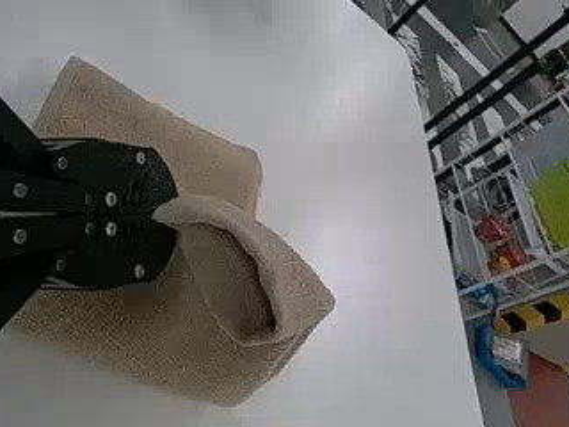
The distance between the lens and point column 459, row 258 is 75 inches.
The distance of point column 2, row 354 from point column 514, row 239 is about 73 inches.
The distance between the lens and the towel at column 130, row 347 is 10 inches.
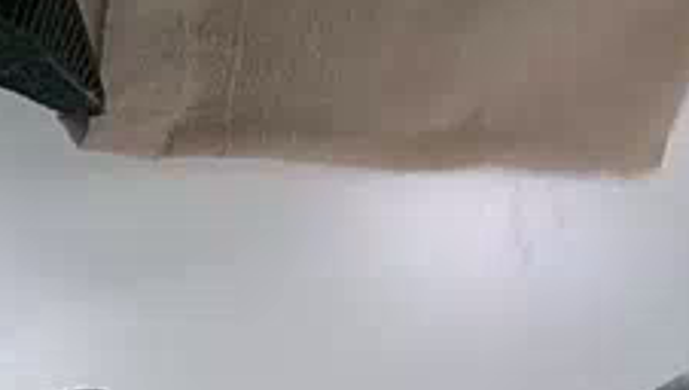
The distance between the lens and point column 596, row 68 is 16 inches.
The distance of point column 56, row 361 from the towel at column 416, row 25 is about 10 inches.
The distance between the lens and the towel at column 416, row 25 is 13 inches.
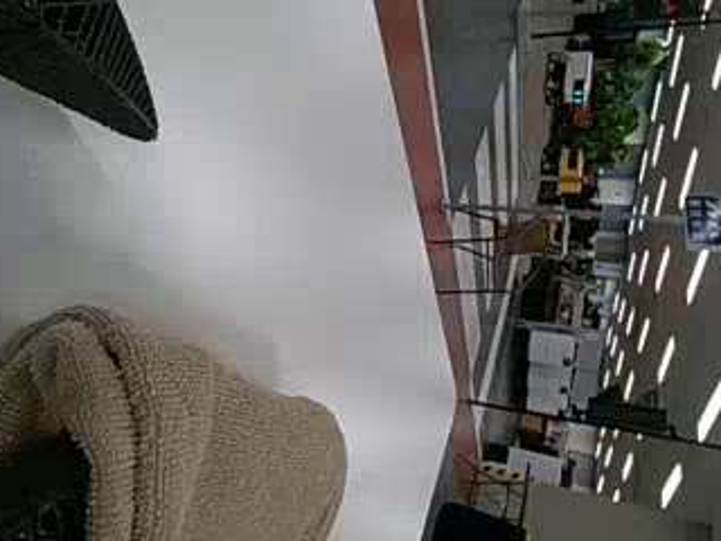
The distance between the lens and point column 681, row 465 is 246 inches.
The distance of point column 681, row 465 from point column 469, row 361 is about 146 inches.
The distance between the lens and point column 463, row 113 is 146 inches.
